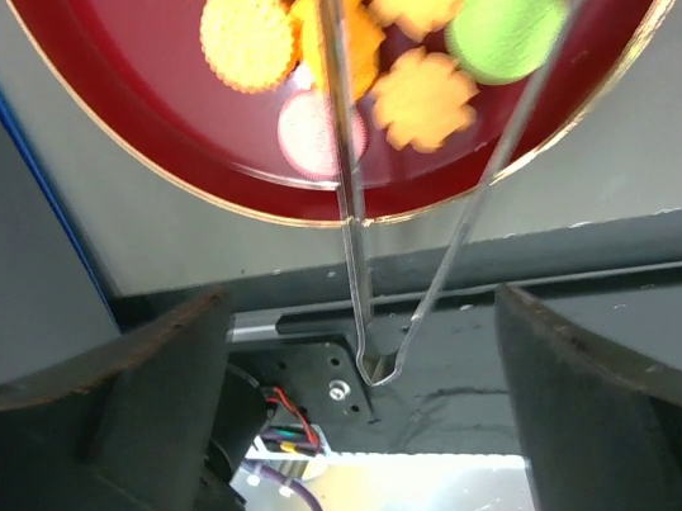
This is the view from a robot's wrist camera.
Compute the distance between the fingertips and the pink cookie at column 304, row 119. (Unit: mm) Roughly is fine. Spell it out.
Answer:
One hundred twenty-two millimetres
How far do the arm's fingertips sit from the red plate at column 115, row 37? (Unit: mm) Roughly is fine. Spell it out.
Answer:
Two hundred eight millimetres
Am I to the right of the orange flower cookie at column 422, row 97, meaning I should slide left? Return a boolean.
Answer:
False
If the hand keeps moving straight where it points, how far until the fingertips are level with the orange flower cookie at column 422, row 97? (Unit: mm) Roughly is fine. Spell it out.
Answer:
One hundred two millimetres
